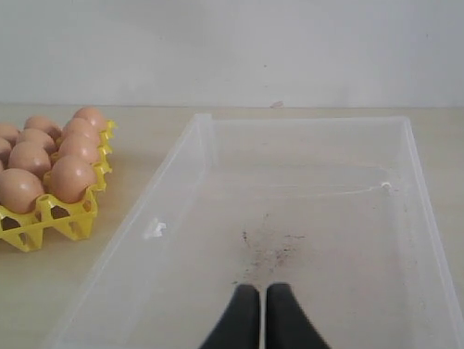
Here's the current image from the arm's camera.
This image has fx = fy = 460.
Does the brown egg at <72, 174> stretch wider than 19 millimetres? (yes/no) Yes.
